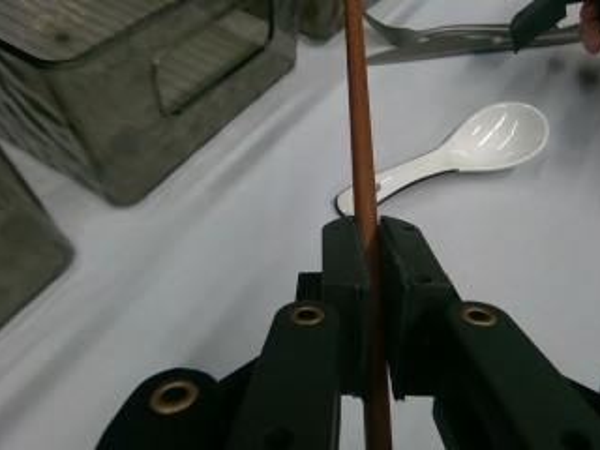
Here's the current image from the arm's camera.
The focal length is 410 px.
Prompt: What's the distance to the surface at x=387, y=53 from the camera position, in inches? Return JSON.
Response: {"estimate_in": 11.2}

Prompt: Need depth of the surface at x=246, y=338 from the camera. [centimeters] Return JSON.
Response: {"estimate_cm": 16.7}

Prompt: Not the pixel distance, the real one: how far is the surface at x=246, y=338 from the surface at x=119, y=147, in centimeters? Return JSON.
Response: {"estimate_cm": 9.3}

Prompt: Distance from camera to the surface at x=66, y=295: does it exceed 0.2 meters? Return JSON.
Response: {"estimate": false}

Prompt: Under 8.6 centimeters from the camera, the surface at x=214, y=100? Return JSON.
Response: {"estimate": false}

